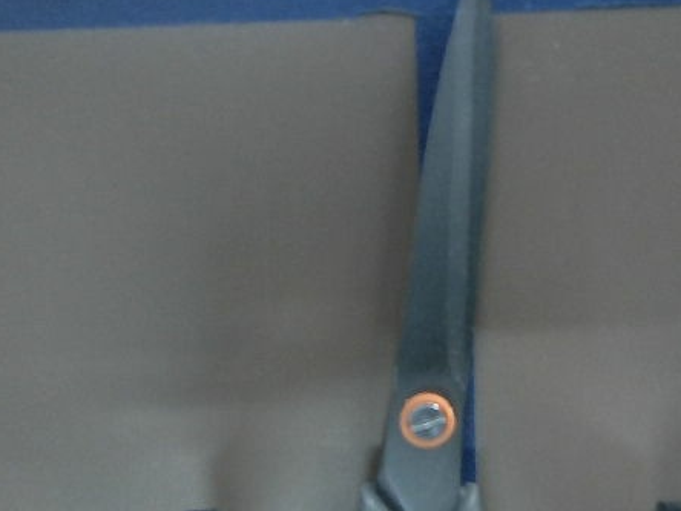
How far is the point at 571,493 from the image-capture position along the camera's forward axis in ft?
0.471

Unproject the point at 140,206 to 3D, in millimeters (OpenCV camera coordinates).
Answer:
(-39, -9, 141)

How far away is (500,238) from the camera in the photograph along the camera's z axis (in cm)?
13.7

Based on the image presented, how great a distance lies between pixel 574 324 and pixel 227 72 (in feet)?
0.272

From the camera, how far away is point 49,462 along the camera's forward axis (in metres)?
0.149

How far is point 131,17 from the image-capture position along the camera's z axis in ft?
0.445

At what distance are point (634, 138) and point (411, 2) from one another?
49 mm

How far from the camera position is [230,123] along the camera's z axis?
137 millimetres

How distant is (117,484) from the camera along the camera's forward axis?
149mm

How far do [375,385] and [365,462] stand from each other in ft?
0.054

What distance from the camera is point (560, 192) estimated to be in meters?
0.135

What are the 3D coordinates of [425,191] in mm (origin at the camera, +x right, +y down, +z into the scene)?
(16, -12, 136)

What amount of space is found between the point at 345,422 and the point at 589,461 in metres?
0.050

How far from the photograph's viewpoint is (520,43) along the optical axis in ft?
0.433

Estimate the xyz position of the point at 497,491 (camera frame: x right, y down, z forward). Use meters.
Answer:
(0.032, 0.049, 0.145)

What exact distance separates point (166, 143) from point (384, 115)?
42mm

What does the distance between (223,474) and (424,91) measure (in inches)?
3.42

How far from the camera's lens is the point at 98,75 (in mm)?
138
